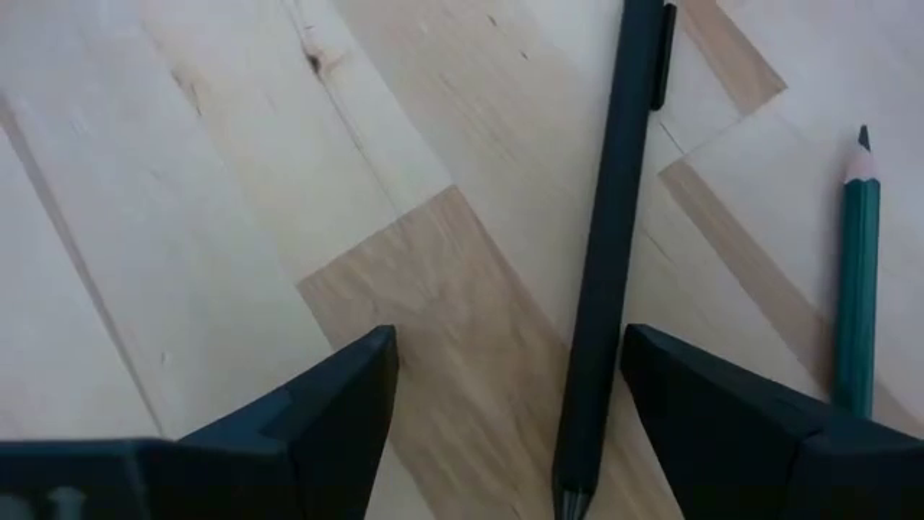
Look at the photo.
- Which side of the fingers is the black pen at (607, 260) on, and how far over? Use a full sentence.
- Compared with the fingertips, the black pen at (607, 260) sits off to the side by 2.0 centimetres to the right.
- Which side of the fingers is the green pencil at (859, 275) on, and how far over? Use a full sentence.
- Compared with the fingertips, the green pencil at (859, 275) sits off to the side by 7.5 centimetres to the right.
